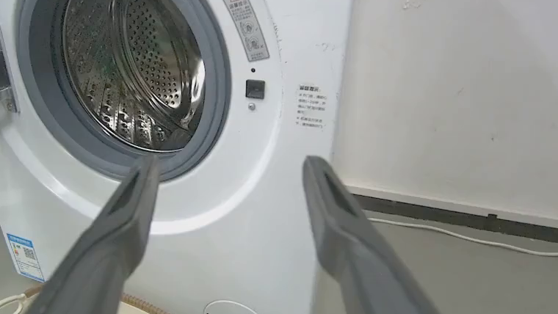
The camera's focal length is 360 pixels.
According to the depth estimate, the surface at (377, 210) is 1046 millimeters from the camera.
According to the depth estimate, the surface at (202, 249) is 527 millimeters from the camera.
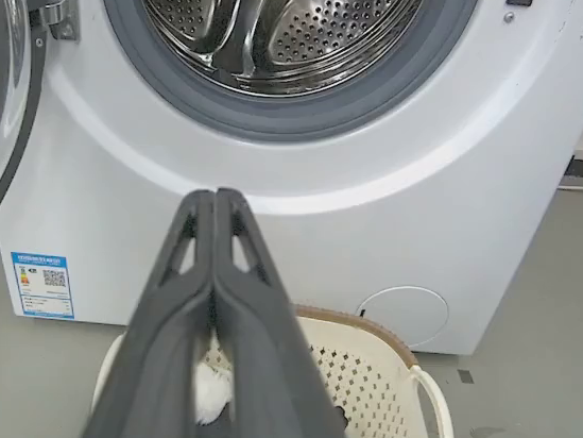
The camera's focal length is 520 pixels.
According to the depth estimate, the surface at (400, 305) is 666 millimeters from the camera.
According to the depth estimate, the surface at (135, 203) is 557 millimeters from the camera.
